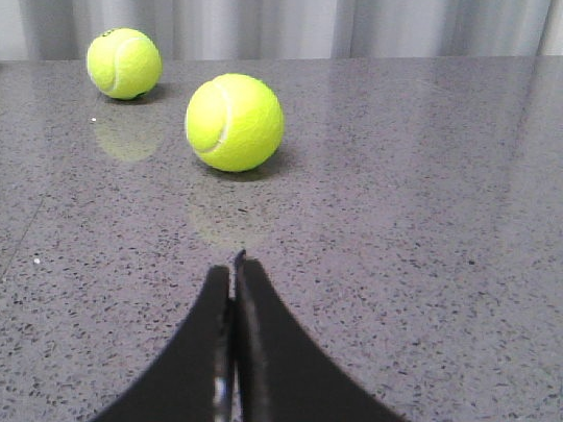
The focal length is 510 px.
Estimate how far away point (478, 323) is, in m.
0.229
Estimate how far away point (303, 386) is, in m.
0.068
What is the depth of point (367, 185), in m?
0.343
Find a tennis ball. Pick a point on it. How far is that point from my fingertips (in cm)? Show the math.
Where the fingertips would meet: pixel (239, 301), depth ≈ 11.7 cm
Tennis ball: pixel (234, 123), depth ≈ 32.3 cm
Forward = object depth − fingertip depth = 32.3 − 11.7 = 20.6 cm
Right of the fingertips ≈ 0.2 cm
Down from the fingertips ≈ -5.6 cm
Distance = √(forward² + right² + down²) = √(20.6² + 0.2² + (-5.6)²) = 21.3 cm
